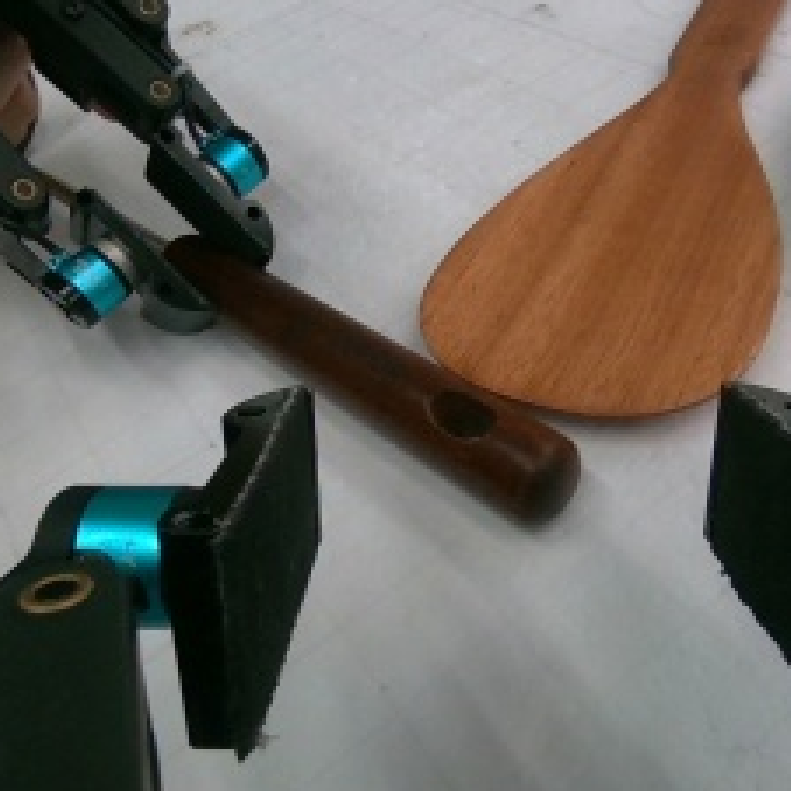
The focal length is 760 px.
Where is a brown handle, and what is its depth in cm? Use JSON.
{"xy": [491, 446], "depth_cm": 13.8}
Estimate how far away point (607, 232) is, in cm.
18.1
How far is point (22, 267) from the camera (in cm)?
17.3
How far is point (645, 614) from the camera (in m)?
0.128
